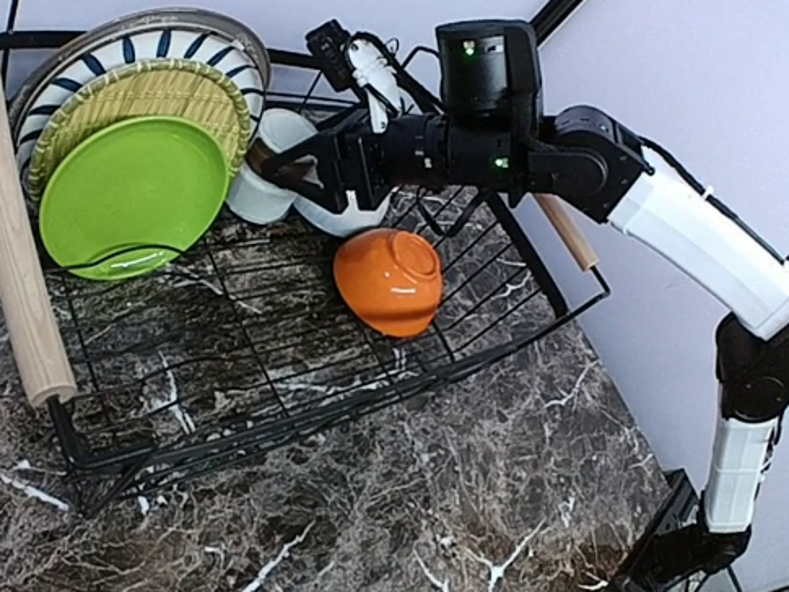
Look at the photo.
Query: Does the left side of the frame lie nearer to the lime-green plate seen at (x=143, y=184) than the right side does?
Result: Yes
Query: Scanning this image left to right, as in English, would you reach the dish rack seen at (x=212, y=360) before or after the centre?
Result: Before
Query: If a crop mistakenly cut the part of the dish rack seen at (x=212, y=360) out of the photo, which half was kept, left or right?
Result: Right
